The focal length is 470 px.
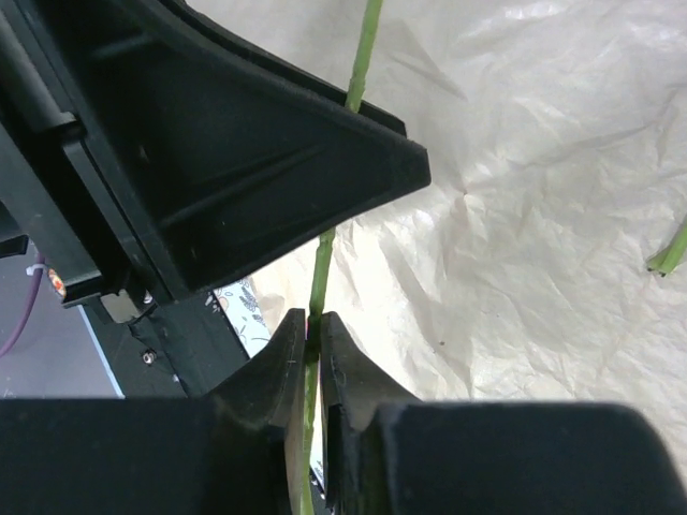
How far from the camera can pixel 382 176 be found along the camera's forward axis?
5.29 inches

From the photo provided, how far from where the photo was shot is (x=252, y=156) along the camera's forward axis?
118 mm

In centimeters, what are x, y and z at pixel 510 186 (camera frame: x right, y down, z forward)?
(8.4, -3.6, 24.1)

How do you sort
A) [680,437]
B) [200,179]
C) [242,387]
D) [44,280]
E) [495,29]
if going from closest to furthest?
[242,387]
[200,179]
[680,437]
[495,29]
[44,280]

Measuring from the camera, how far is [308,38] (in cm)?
29.2

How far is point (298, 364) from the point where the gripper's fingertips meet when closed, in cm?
5.2

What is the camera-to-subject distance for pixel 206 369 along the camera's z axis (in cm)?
32.6

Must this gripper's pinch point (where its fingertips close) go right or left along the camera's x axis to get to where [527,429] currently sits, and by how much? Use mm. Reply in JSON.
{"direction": "right", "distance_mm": 22}

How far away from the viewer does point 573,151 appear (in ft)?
0.765

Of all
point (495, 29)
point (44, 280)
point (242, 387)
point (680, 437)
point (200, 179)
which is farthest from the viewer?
point (44, 280)

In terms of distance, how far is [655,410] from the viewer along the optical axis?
221 mm

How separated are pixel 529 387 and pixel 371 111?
169mm

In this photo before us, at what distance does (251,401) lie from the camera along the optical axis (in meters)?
0.075

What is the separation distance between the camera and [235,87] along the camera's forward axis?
0.356 ft

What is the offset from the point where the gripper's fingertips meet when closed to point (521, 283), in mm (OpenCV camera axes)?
(101, -6, 96)

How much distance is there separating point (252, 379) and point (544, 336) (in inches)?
7.67

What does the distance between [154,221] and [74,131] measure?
25 mm

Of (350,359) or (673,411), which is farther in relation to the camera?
(673,411)

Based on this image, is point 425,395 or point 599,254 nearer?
point 599,254

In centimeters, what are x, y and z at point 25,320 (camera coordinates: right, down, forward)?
(-29.3, 5.8, 40.7)

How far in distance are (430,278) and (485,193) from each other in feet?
0.172

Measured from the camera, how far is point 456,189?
24.8cm

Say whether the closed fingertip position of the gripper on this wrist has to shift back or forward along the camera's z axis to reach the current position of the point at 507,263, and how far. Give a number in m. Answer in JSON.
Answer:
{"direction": "forward", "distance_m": 0.098}

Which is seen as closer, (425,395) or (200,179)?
(200,179)

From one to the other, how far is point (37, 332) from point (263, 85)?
0.406 m

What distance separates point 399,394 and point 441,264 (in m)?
0.175

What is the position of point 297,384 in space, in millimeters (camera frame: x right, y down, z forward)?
(-9, 24, 88)
